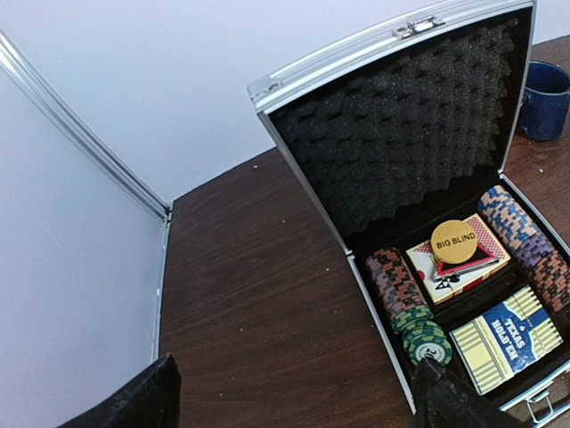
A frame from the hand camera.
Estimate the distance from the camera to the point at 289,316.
It's roughly 338 mm from the lens.
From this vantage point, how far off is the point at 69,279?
Roughly 350 mm.
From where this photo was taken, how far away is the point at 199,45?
About 405 mm.
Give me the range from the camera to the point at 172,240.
That's 527 mm.
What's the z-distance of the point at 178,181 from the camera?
The camera is 591 mm from the point at 178,181.
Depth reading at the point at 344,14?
It's roughly 396 mm from the lens.
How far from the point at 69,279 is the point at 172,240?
The distance is about 211 mm.
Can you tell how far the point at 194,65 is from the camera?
427 mm or so.
